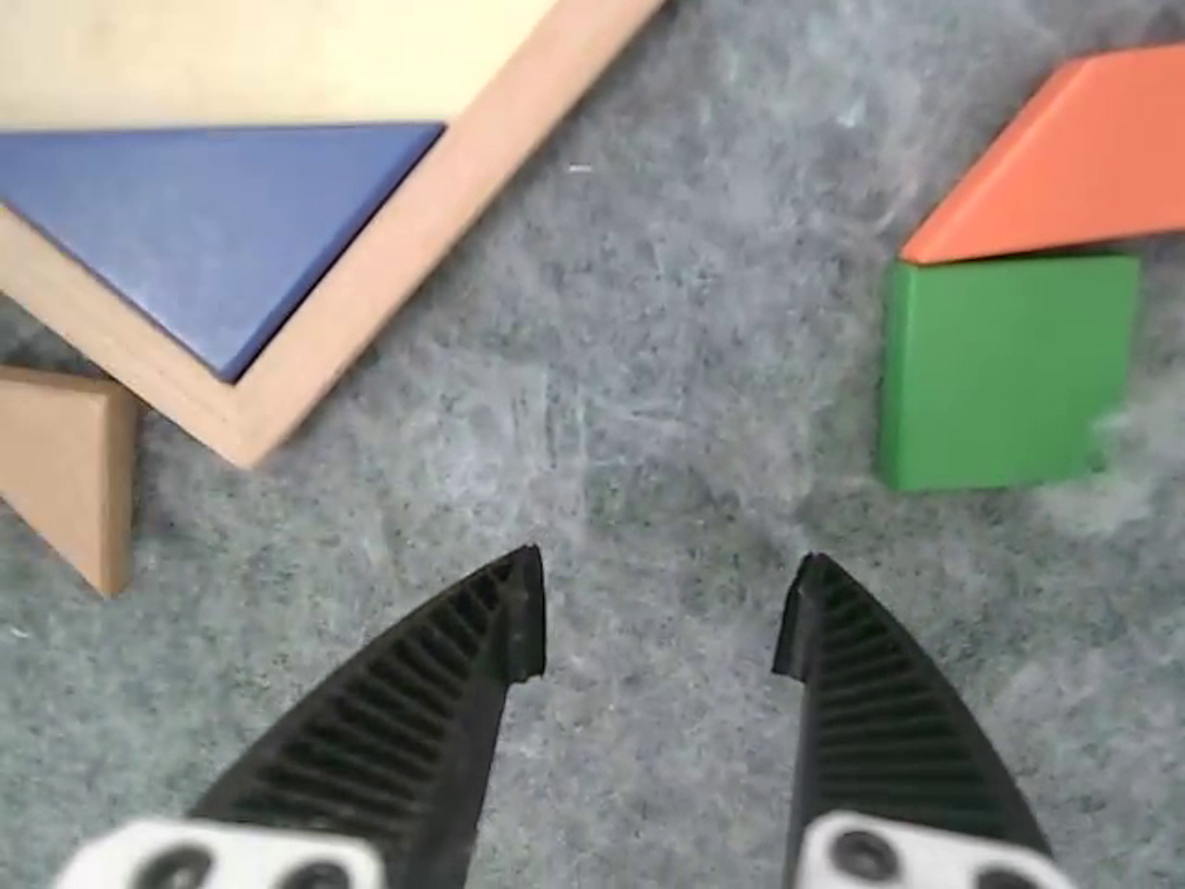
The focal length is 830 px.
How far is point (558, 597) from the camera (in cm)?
14.4
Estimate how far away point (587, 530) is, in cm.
14.1
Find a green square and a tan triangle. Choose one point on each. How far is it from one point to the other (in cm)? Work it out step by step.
Green square: pixel (1004, 369), depth ≈ 12.7 cm
Tan triangle: pixel (76, 463), depth ≈ 12.8 cm
Difference across the image ≈ 14.2 cm
Depth difference = 12.8 - 12.7 = 0.1 cm
Total distance = √(difference across the image² + depth difference²) = √(14.2² + 0.1²) = 14.2 cm
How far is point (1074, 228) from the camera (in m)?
0.121
